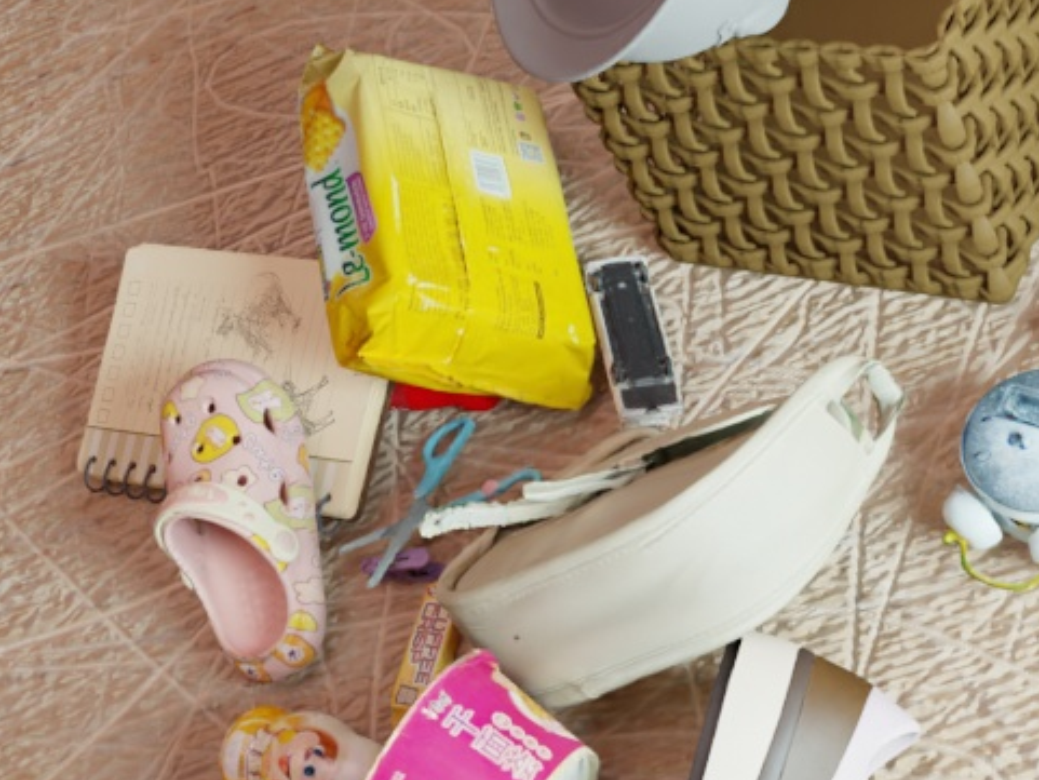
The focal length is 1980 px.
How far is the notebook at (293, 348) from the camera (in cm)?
124.1
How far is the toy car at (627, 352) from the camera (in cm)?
115.3
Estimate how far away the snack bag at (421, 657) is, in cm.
113.6
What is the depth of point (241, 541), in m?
1.121
